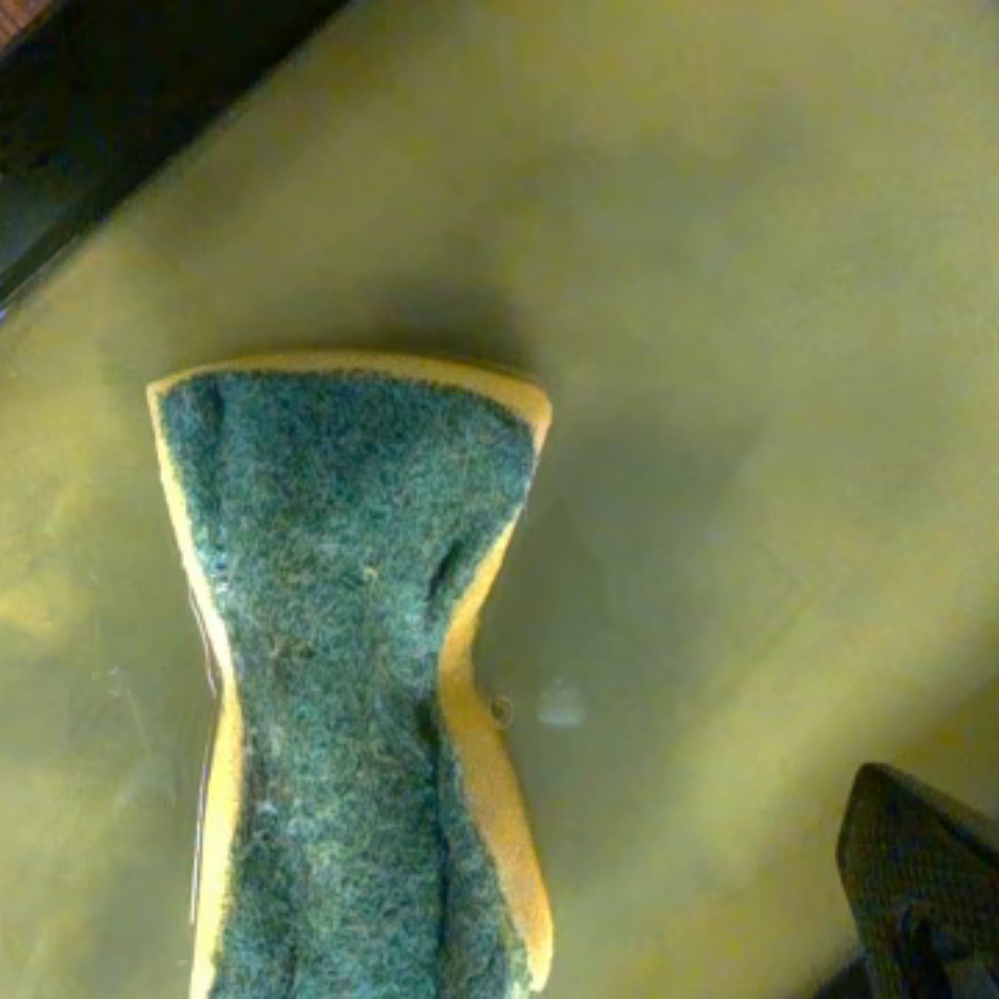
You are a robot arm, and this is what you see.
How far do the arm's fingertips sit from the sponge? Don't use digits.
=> four centimetres
